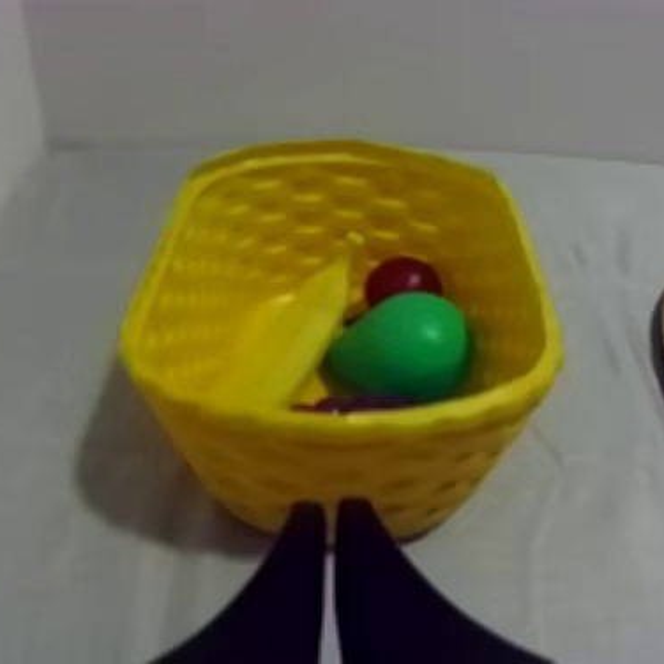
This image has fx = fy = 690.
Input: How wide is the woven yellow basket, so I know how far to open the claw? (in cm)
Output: 18.0 centimeters.
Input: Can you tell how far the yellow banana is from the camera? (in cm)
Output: 37.6 centimeters.
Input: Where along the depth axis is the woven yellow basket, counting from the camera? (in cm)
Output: 26.2 centimeters.
